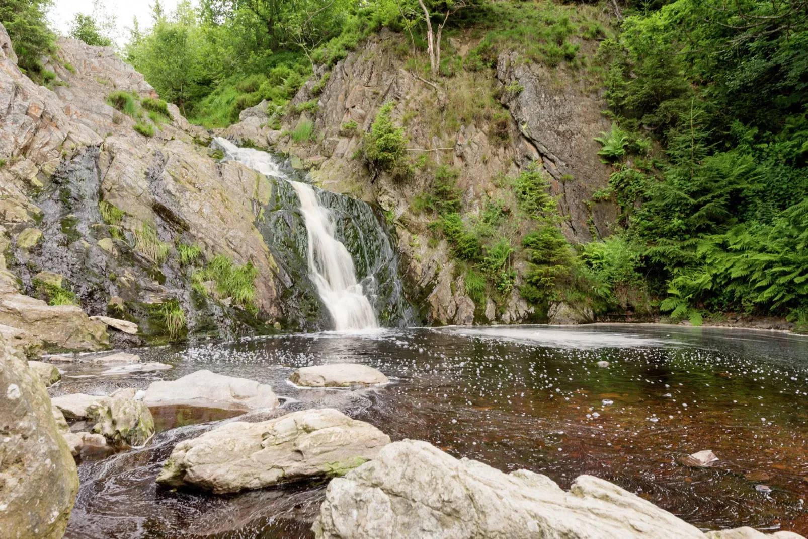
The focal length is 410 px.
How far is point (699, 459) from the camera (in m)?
4.016
